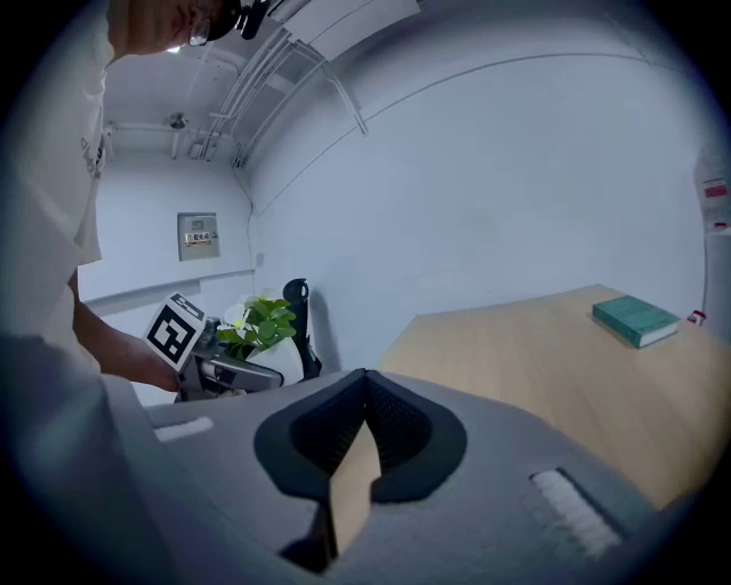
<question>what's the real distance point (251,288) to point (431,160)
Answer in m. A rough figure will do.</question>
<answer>About 2.10 m.</answer>
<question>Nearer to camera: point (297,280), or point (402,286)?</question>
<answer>point (402,286)</answer>
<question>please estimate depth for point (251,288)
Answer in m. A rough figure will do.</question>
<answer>1.82 m from the camera.</answer>
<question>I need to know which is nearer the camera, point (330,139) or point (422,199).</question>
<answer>Point (422,199) is nearer the lens.</answer>
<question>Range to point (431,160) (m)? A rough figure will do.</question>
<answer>Roughly 0.78 m.</answer>
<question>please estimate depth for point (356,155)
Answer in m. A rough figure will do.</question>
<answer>Point (356,155) sits about 1.00 m away.</answer>
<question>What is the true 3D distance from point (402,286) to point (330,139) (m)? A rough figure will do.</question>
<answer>The distance is about 1.24 m.</answer>
